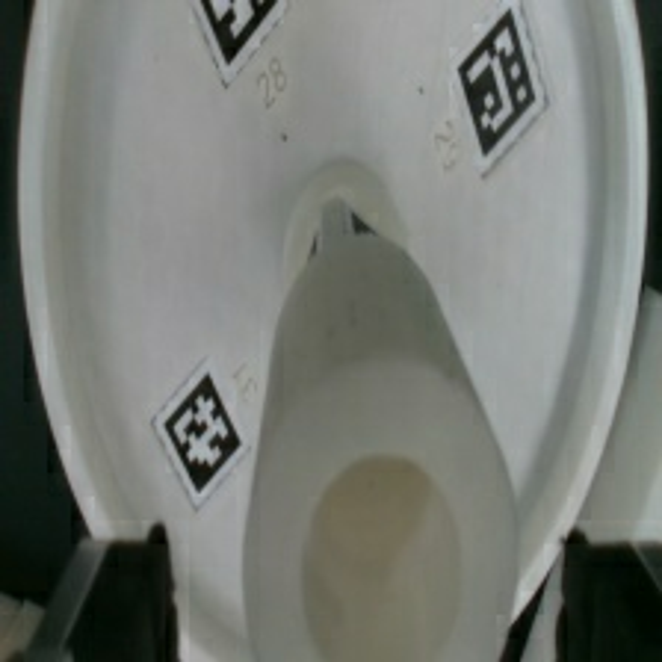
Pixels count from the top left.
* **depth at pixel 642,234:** 6.3 inches
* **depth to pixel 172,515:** 6.9 inches
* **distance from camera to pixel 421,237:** 6.5 inches
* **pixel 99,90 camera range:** 5.8 inches
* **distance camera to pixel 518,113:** 6.3 inches
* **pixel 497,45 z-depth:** 6.1 inches
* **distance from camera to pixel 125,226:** 6.1 inches
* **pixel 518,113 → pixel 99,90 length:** 5.4 inches
